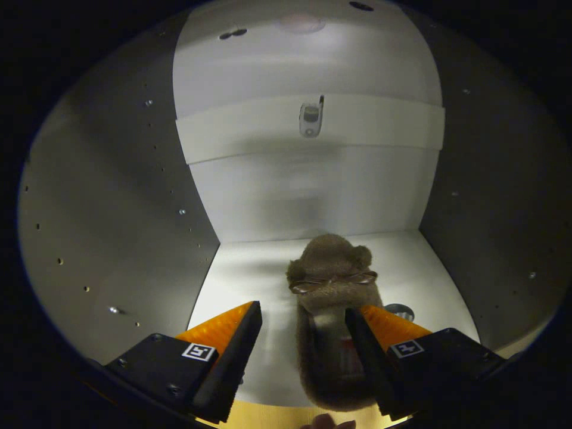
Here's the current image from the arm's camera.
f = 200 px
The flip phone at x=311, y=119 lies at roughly 19.1 centimetres from the camera.
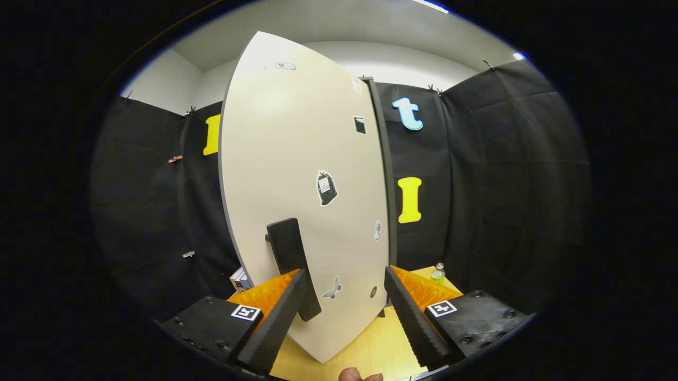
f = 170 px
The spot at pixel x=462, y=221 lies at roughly 90.4 centimetres from the camera.
